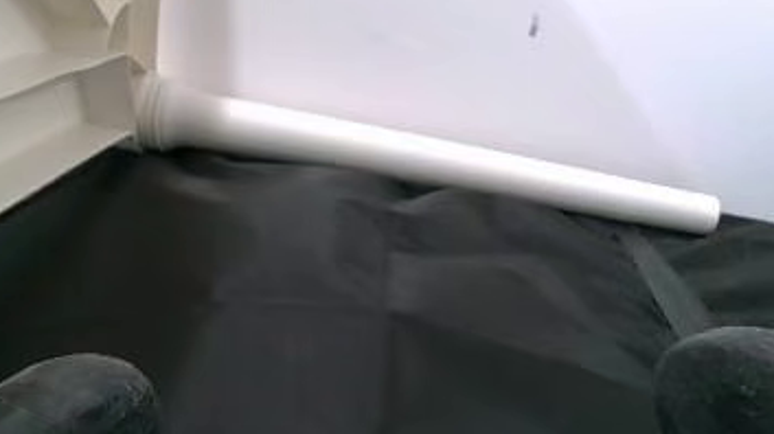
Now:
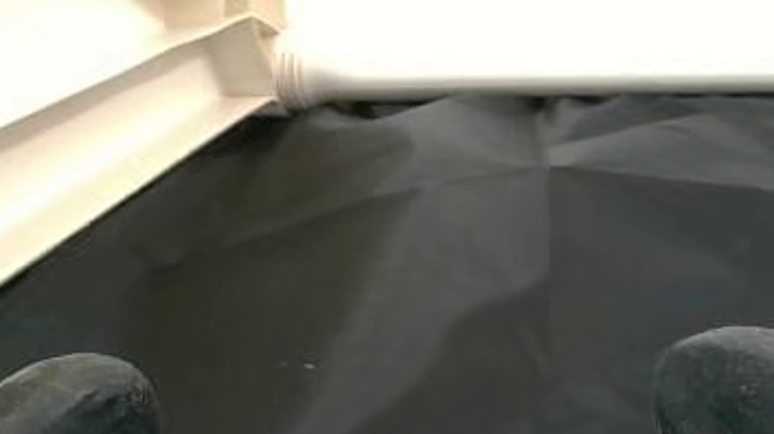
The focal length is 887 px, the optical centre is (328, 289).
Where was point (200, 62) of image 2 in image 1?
[71, 87]
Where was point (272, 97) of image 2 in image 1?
[130, 132]
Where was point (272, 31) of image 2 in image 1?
[142, 70]
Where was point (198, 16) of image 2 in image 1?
[81, 46]
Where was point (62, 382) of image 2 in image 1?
on the gripper
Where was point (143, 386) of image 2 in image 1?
on the gripper
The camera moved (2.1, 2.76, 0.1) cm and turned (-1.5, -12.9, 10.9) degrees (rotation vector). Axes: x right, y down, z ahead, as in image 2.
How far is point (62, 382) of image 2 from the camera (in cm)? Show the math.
Same point in image 1: it moves with the camera, so can't triangulate
Depth by eye ≈ 8.7 cm
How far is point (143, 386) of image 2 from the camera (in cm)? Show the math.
Same point in image 1: it moves with the camera, so can't triangulate
Depth by eye ≈ 9.8 cm
